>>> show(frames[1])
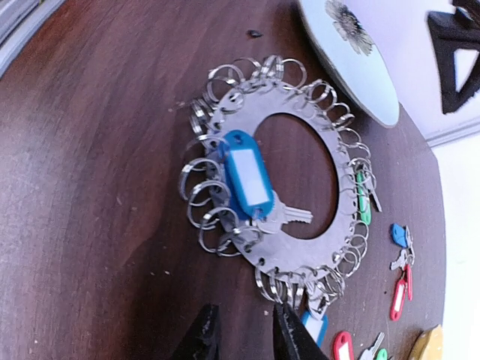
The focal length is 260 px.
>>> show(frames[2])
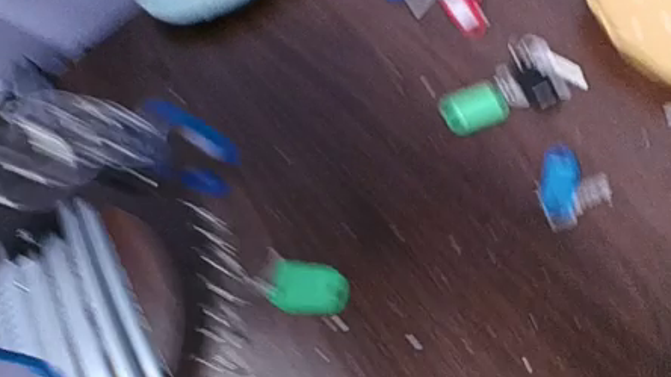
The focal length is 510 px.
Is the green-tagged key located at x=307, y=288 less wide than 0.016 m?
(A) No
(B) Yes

A

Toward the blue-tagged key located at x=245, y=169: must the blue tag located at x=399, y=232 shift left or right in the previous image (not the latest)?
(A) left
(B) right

A

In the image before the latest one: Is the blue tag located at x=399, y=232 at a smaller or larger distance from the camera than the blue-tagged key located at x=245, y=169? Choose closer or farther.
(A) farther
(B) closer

A

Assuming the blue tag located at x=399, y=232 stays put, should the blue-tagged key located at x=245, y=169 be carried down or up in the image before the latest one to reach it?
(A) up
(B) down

B

